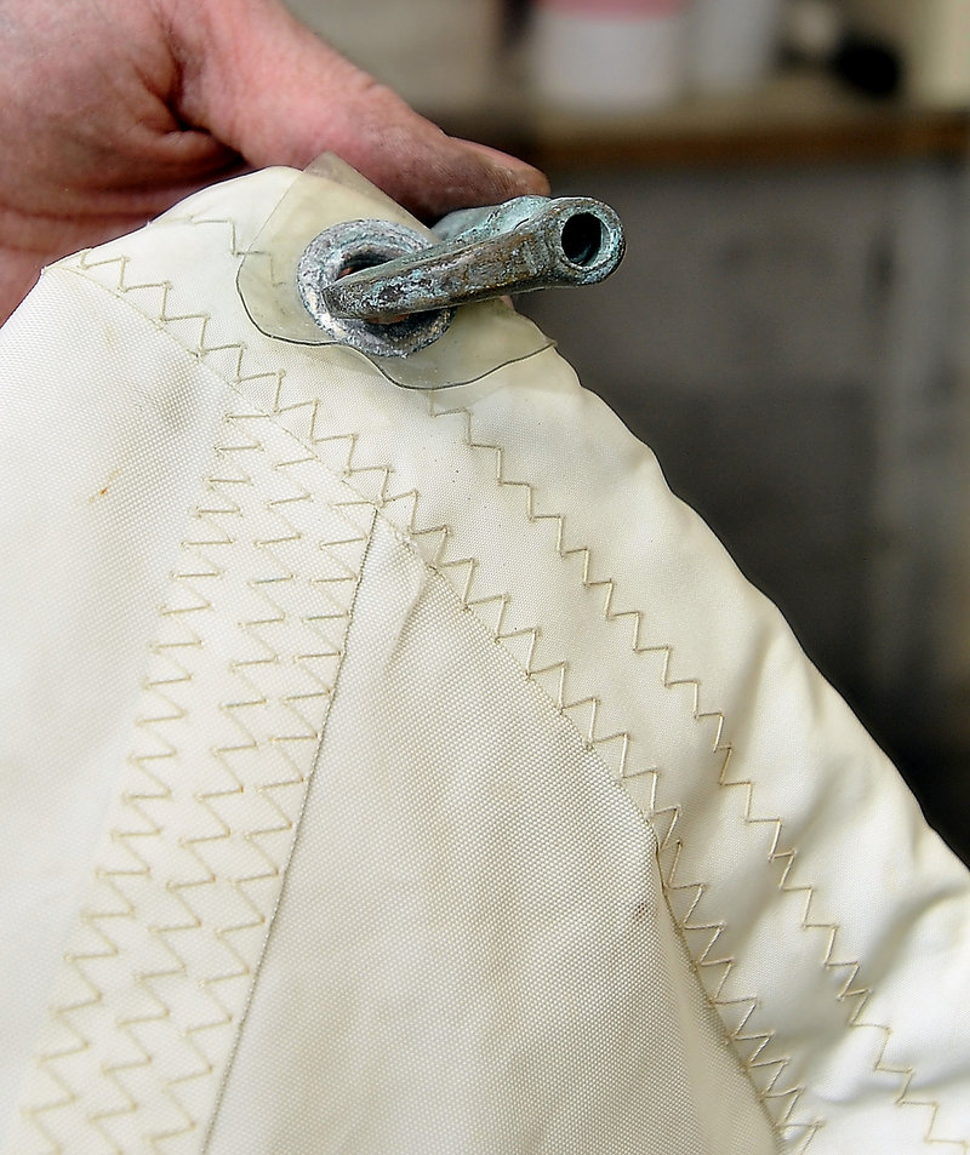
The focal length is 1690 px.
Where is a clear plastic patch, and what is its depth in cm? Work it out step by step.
Pixel: (295, 324)
Opposite edges: (266, 224), (520, 360)
Size in pixels = sqrt((520 - 266)**2 + (360 - 224)**2) = 288 px
Physical size ~ 5.3 cm
Depth = focal length * physical size / size in pixels = 1690 * 5.3 / 288 = 31.1 cm
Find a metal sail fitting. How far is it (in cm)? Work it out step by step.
Pixel: (452, 269)
Opposite edges: (304, 301), (622, 228)
Size in pixels = sqrt((622 - 304)**2 + (301 - 228)**2) = 326 px
Physical size ~ 5.5 cm
Depth = focal length * physical size / size in pixels = 1690 * 5.5 / 326 = 28.5 cm
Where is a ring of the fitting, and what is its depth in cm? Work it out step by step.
Pixel: (352, 259)
Opposite edges: (323, 232), (416, 352)
Size in pixels = sqrt((416 - 323)**2 + (352 - 232)**2) = 152 px
Physical size ~ 2.7 cm
Depth = focal length * physical size / size in pixels = 1690 * 2.7 / 152 = 30.0 cm
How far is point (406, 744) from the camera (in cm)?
29.3
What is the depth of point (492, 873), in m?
0.296
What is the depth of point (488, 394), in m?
0.305
